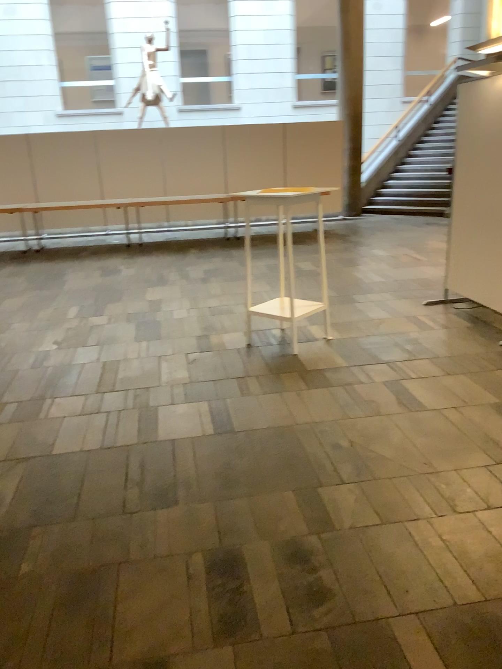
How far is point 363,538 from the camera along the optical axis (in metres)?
2.20

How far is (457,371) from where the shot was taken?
3.74 metres

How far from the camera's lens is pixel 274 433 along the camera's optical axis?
303 centimetres

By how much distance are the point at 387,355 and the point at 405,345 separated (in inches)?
10.5

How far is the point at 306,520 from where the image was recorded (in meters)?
2.33

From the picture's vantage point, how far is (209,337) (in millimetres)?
4664

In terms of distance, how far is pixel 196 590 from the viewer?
78.1 inches

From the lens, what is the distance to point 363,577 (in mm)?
2006

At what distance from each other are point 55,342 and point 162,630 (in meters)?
3.30

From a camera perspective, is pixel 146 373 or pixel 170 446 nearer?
pixel 170 446

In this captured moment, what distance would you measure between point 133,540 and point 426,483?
4.29ft

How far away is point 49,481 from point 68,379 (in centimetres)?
134

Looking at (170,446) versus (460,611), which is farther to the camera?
(170,446)

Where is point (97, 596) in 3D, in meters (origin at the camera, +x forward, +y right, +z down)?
(1.98, -0.55, 0.94)

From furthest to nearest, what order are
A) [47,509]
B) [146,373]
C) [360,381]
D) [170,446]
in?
1. [146,373]
2. [360,381]
3. [170,446]
4. [47,509]

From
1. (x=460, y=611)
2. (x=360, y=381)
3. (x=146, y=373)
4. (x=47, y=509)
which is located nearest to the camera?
(x=460, y=611)

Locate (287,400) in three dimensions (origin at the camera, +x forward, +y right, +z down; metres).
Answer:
(3.44, 0.22, 0.41)

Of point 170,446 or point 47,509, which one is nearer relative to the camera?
point 47,509

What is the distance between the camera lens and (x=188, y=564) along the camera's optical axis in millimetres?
2113

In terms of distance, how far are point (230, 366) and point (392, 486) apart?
177 cm

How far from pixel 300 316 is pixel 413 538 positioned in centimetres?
294

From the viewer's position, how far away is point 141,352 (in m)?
4.39

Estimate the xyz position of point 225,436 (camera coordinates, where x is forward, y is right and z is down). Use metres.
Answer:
(3.03, -0.15, 0.57)
